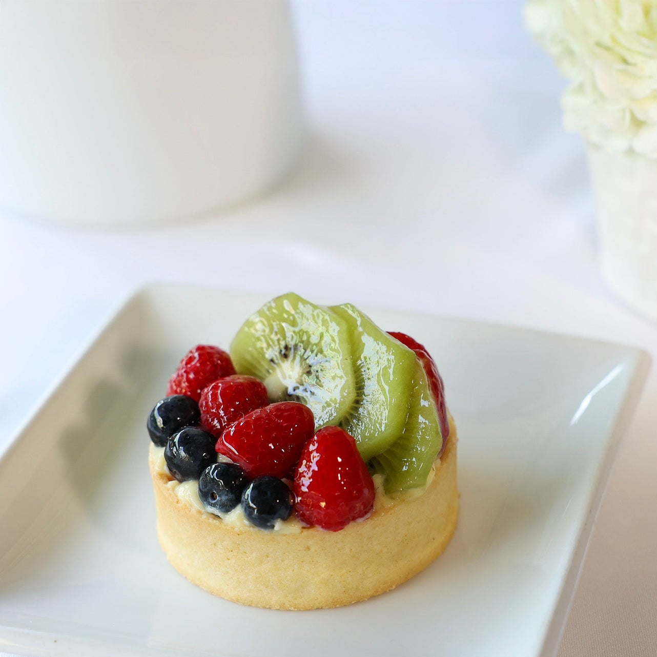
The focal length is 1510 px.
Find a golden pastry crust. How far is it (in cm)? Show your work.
Position in the image: (309, 548)
Opposite edges: (169, 559), (452, 535)
Apparent size = √((452 - 169)² + (559 - 535)²) = 284 px
Physical size ≈ 7.5 cm
Distance from the camera = focal length · physical size / apparent size = 1510 · 7.5 / 284 = 39.9 cm
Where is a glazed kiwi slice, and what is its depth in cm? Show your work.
Position in the image: (377, 384)
Opposite edges: (361, 311), (381, 452)
Apparent size = √((381 - 361)² + (452 - 311)²) = 142 px
Physical size ≈ 3.7 cm
Distance from the camera = focal length · physical size / apparent size = 1510 · 3.7 / 142 = 39.3 cm
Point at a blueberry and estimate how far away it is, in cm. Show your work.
Position in the image: (189, 452)
Opposite edges: (171, 473), (207, 432)
Apparent size = √((207 - 171)² + (473 - 432)²) = 55 px
Physical size ≈ 1.4 cm
Distance from the camera = focal length · physical size / apparent size = 1510 · 1.4 / 55 = 38.4 cm
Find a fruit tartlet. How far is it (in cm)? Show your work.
Position in the image: (305, 460)
Opposite edges: (161, 542), (440, 380)
Apparent size = √((440 - 161)² + (542 - 380)²) = 323 px
Physical size ≈ 8.5 cm
Distance from the camera = focal length · physical size / apparent size = 1510 · 8.5 / 323 = 39.7 cm
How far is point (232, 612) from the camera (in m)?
0.399
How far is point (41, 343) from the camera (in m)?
0.525
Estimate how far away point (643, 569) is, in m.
0.412
